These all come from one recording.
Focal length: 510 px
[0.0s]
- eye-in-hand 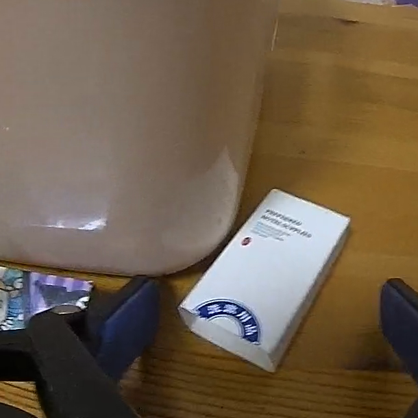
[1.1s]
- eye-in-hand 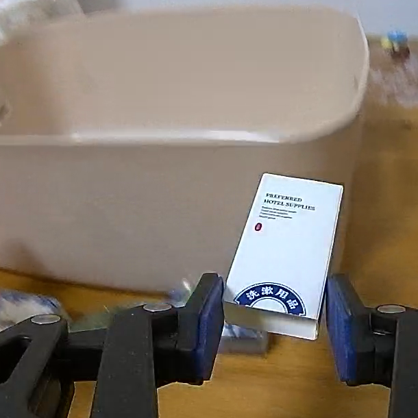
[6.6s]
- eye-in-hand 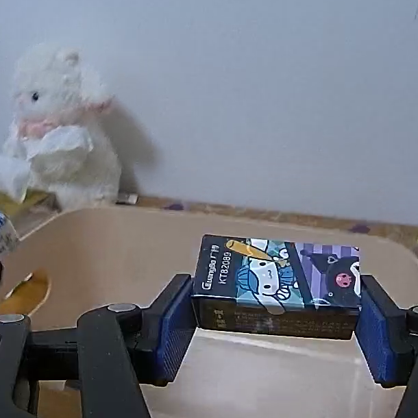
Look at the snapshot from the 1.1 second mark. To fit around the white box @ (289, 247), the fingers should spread 28 millimetres.
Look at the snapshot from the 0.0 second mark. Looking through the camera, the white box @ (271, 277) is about 159 millimetres away.
